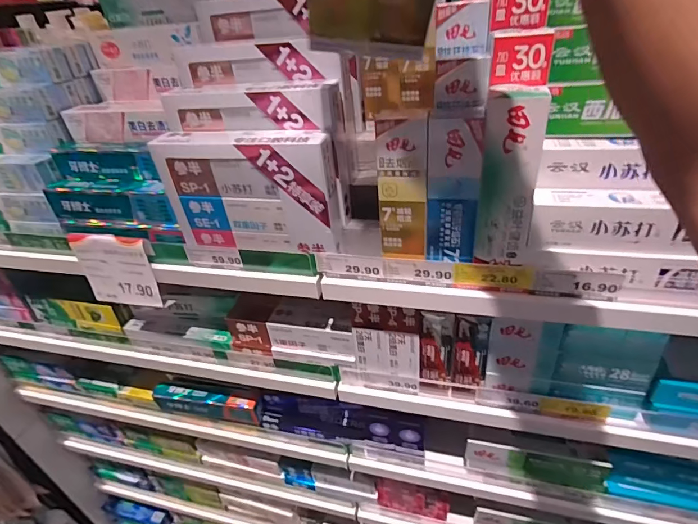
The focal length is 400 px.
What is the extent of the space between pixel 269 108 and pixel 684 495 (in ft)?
2.86

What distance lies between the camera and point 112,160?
0.61 m

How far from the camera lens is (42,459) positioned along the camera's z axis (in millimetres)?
1195

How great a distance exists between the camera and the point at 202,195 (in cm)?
53.1

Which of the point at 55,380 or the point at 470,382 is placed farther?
the point at 55,380

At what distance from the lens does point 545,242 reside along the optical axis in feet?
1.50

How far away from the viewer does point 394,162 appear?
0.44 m

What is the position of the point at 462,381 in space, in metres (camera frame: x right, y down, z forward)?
(0.175, 0.183, 0.614)

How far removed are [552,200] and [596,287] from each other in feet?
0.38

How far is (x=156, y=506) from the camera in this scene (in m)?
1.37

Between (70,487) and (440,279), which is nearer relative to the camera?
(440,279)

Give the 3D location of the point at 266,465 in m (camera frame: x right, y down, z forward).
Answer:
(-0.202, 0.500, 0.983)

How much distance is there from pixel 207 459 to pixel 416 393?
2.270 ft

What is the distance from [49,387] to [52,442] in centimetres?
31.2

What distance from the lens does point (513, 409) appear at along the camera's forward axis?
61.0 cm

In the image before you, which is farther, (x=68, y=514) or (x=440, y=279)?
(x=68, y=514)

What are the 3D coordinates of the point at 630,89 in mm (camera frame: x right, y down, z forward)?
(156, -96, 222)

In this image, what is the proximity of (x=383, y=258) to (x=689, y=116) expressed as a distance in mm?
343

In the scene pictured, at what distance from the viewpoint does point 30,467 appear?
1.16 m

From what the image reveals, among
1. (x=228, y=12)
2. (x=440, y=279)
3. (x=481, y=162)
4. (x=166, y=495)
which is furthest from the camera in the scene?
(x=166, y=495)

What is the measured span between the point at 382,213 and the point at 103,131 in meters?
0.48

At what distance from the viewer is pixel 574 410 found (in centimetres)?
58.3

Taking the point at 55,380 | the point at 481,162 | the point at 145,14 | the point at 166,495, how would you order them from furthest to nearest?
the point at 166,495 > the point at 55,380 > the point at 145,14 > the point at 481,162
